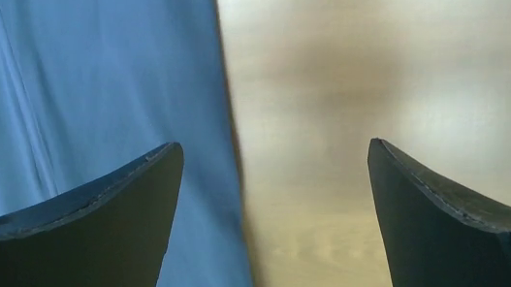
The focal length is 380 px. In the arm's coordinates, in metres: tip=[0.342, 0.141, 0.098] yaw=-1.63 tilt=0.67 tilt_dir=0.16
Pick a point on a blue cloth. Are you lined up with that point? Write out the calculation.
Blue cloth: pixel (99, 68)
Where the gripper would land if lowered straight down: (300, 107)
Gap right in the picture ~ -0.118 m
Gap up in the picture ~ 0.022 m
Picture right, in the arm's axes = (cos(yaw), sin(yaw)) = (cos(-1.63), sin(-1.63)) = (-0.059, -0.998)
Picture up, in the arm's axes = (-sin(yaw), cos(yaw)) = (0.998, -0.059)
Move = gap right * picture right + gap up * picture up = -0.118 * (-0.059, -0.998) + 0.022 * (0.998, -0.059) = (0.029, 0.116) m
New position = tip + move = (0.342, 0.141) + (0.029, 0.116) = (0.371, 0.257) m
Length of the move = sqrt(0.029**2 + 0.116**2) = 0.120 m
Lined up (within 0.02 m)? 0.120 >= 0.02, so no
